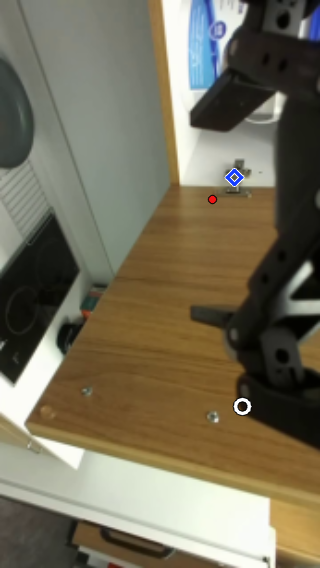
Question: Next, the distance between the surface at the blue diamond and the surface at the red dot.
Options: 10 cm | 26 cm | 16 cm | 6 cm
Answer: 6 cm

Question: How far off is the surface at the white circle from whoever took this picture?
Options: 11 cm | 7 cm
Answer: 11 cm

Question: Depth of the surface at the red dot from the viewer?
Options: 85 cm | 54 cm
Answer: 54 cm

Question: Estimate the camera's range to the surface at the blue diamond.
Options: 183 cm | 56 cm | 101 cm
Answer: 56 cm

